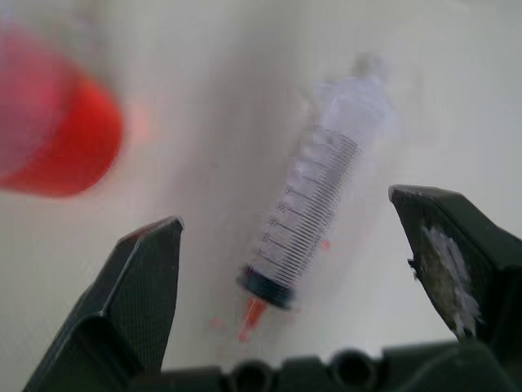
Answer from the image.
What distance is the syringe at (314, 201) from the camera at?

~17.5 cm

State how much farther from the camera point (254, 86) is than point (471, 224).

~15.3 cm

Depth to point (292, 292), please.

~17.5 cm

